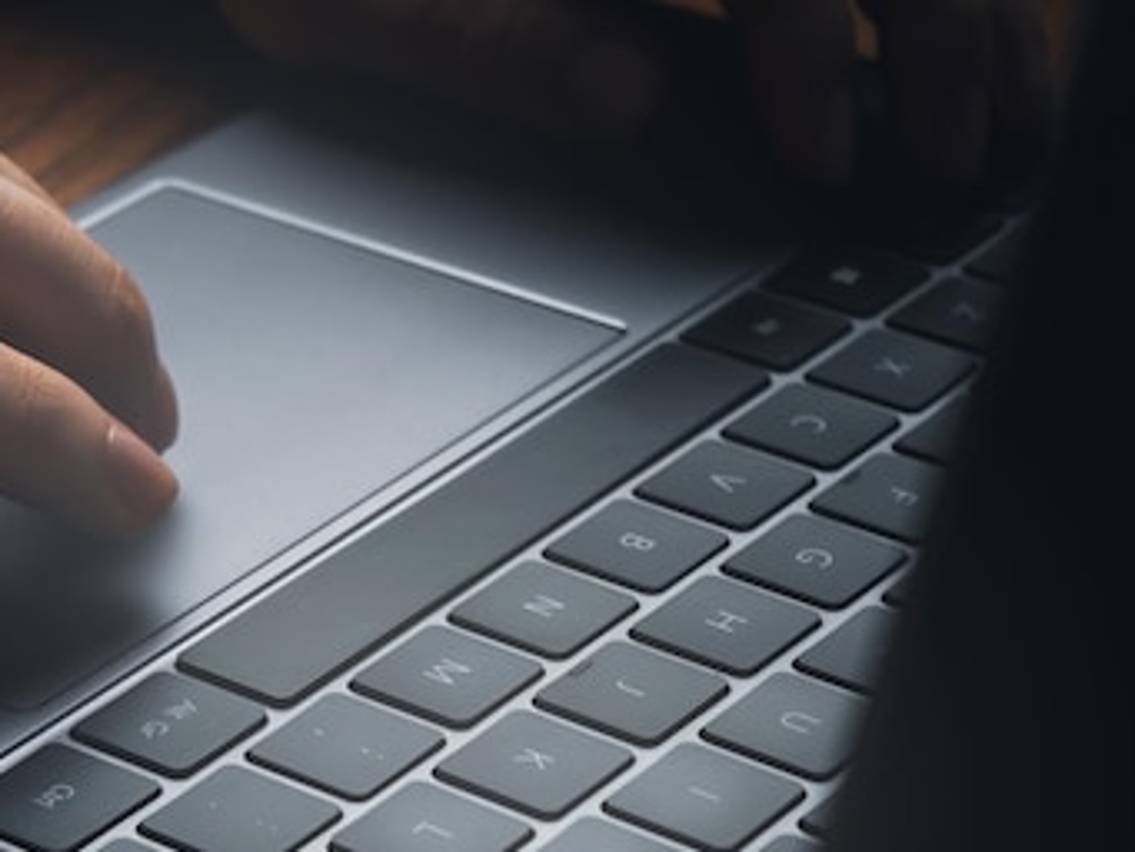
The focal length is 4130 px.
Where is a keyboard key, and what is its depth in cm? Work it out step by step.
Position in the image: (470, 527)
Endpoints: (218, 680), (730, 361)
Size in pixels = √((730 − 218)² + (680 − 361)²) = 603 px
Real size ≈ 7.4 cm
Depth = focal length × real size ÷ size in pixels = 4130 × 7.4 ÷ 603 = 50.7 cm
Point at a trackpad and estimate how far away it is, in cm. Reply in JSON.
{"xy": [251, 434], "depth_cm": 52.7}
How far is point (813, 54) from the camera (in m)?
0.577
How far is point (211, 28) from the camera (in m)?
0.641
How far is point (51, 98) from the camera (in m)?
0.625
